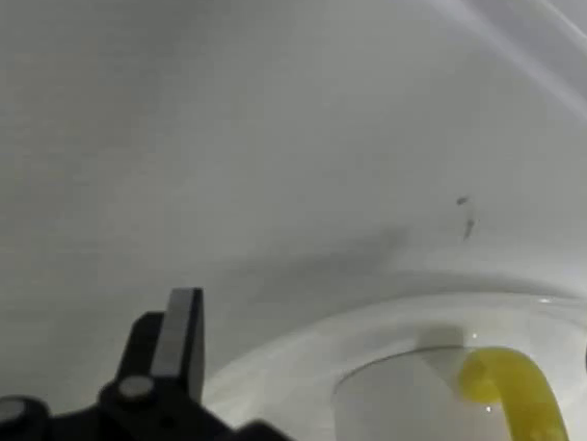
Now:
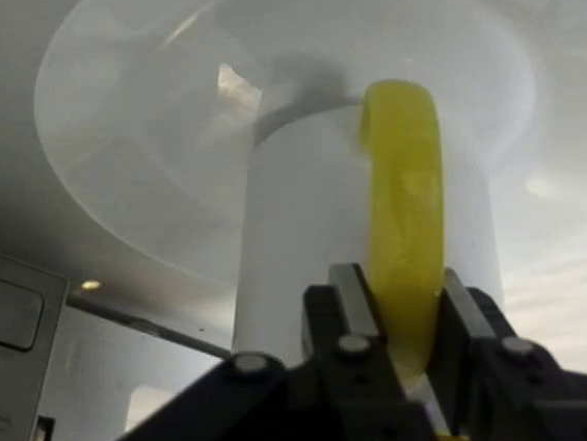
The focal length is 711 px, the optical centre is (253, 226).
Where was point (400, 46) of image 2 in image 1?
[488, 341]
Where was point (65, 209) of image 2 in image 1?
out of view
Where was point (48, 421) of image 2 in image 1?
out of view
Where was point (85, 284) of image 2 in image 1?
out of view
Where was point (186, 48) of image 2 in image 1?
[314, 353]
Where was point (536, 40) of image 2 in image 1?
out of view
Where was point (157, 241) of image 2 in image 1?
out of view
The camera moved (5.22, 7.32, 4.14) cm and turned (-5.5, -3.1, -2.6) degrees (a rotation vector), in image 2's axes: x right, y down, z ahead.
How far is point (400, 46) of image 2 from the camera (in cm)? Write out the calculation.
Match in image 1: (488, 341)
Lens distortion: small
Corrected for the turn = (488, 341) rotated by (5.5, 3.1, 2.6) degrees = (524, 285)
Disparity in y = 285 − 46 = 239 px
Pixels from centre = 285 − 226 = 59 px
Depth = (focal length × move down − pixels from centre × move ahead) / disparity = (711 × 7.32 − 59 × 4.14) / 239 = (5204.52 − 244.26) / 239 = 4960.26 / 239 = 20.8 cm
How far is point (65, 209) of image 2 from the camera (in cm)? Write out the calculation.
Match in image 1: out of view, so can't triangulate
Estimated depth ≈ 29.9 cm
